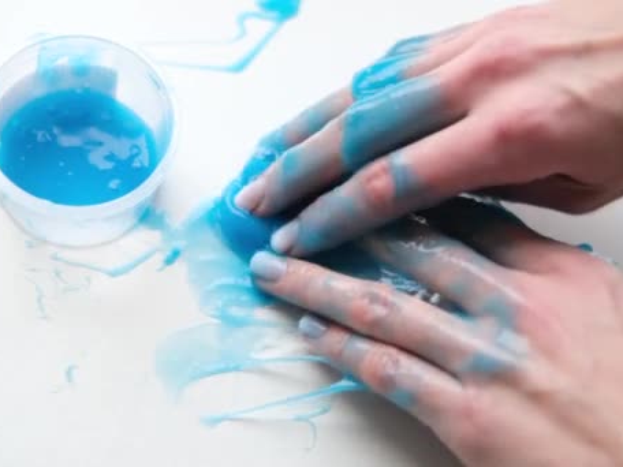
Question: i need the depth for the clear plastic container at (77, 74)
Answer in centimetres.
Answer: The clear plastic container at (77, 74) sits about 45.6 cm away.

